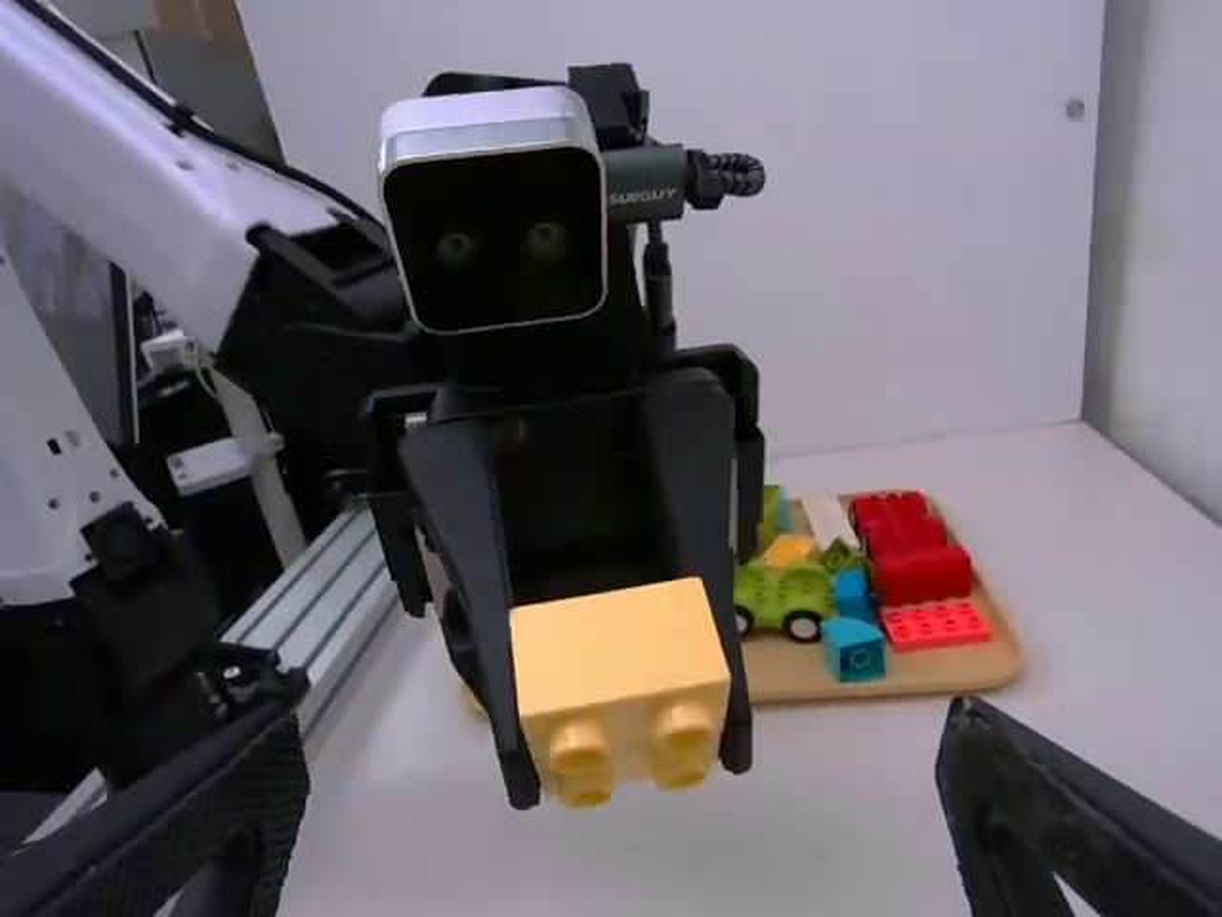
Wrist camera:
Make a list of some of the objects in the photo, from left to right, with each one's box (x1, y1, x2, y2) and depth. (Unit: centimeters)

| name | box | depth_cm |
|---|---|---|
| yellow toy block | [510, 577, 729, 808] | 10.9 |
| wooden tray | [743, 501, 1025, 705] | 50.7 |
| green toy block | [775, 560, 834, 617] | 54.7 |
| green toy block | [819, 539, 853, 575] | 58.0 |
| blue toy block | [823, 617, 886, 682] | 47.6 |
| blue toy block | [832, 567, 876, 625] | 52.0 |
| red toy block | [852, 491, 972, 606] | 54.6 |
| red toy block | [882, 602, 993, 653] | 50.2 |

